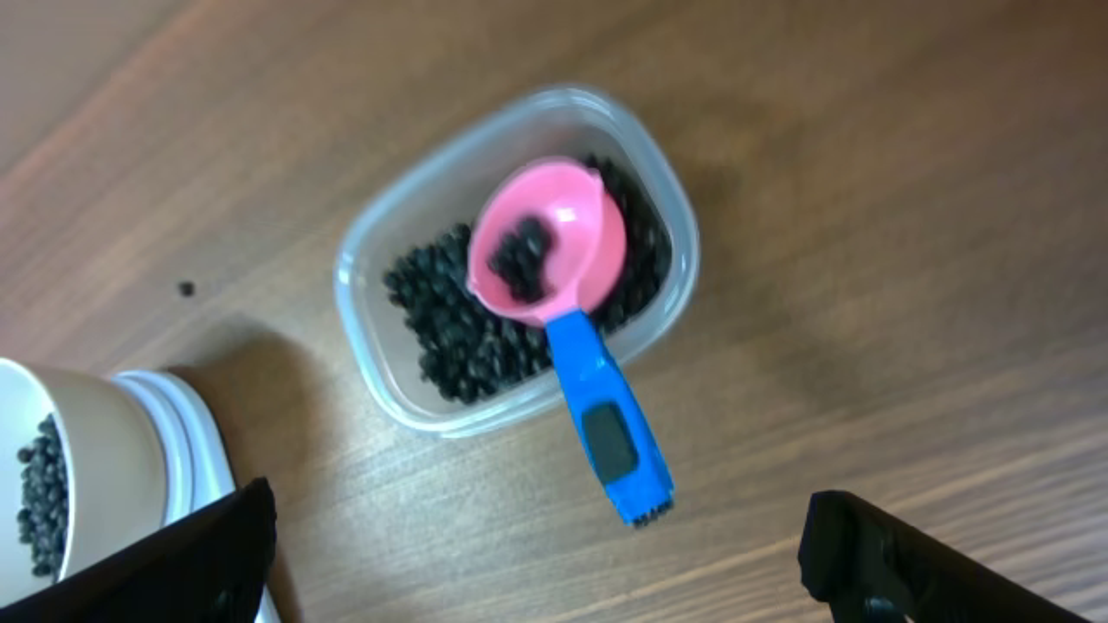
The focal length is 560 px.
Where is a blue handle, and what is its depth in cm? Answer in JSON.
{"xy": [613, 430], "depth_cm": 19.4}
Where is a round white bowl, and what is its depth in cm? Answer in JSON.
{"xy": [106, 430], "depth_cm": 30.9}
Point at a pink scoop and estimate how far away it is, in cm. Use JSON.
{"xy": [551, 191], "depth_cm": 26.7}
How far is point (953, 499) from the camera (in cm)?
23.5
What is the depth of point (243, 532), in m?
0.085
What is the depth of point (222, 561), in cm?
8.0
